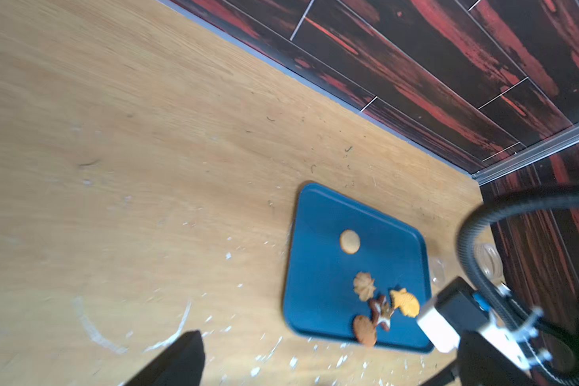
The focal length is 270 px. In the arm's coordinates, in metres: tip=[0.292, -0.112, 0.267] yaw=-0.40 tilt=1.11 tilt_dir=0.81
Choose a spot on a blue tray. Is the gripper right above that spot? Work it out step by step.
Blue tray: pixel (318, 282)
Spot straight below the gripper: (183, 354)
Offset right in the image: about 0.163 m
Offset up in the image: about 0.089 m
Image right, in the arm's axes = (cos(yaw), sin(yaw)) = (cos(-0.40), sin(-0.40)) = (0.921, -0.389)
Image up, in the arm's axes = (-sin(yaw), cos(yaw)) = (0.389, 0.921)
Move = offset right * image right + offset up * image up = 0.163 * (0.921, -0.389) + 0.089 * (0.389, 0.921) = (0.185, 0.019) m
Target = tip + move = (0.292, -0.112) + (0.185, 0.019) = (0.477, -0.093) m
Length of the move = sqrt(0.185^2 + 0.019^2) = 0.186 m
Lined up (within 0.02 m)? 0.186 >= 0.02, so no
